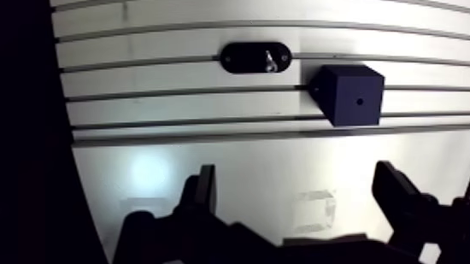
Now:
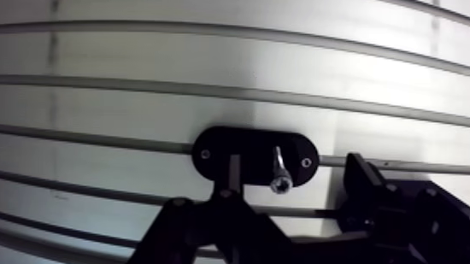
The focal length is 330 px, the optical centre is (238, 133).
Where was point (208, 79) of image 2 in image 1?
[225, 17]
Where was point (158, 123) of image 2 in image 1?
[198, 45]
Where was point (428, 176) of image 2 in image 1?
[363, 62]
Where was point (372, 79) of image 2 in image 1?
[318, 8]
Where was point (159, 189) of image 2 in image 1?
[203, 83]
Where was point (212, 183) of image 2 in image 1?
[234, 75]
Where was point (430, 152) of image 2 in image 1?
[361, 47]
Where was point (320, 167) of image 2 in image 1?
[293, 60]
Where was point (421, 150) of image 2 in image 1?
[356, 47]
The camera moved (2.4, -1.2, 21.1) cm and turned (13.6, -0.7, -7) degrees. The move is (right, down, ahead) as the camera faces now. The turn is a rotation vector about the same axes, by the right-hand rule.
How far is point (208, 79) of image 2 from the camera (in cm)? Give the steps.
Match in image 1: (225, 17)
Lens distortion: too large to triangulate
Depth ≈ 26.0 cm
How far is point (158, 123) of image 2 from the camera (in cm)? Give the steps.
Match in image 1: (198, 45)
Lens distortion: small
With the camera's turn undone = (198, 45) rotated by (-13.6, 0.7, 7) degrees = (209, 121)
Shift in x = 209 - 158 = 51 px
Pixels from centre = 209 - 238 = -29 px
Depth = (focal length · move right - pixels from centre · move ahead) / shift = (330 · 2.4 - (-29) · 21.1) / 51 = (792 - (-611.9)) / 51 = 1403.9 / 51 = 27.5 cm
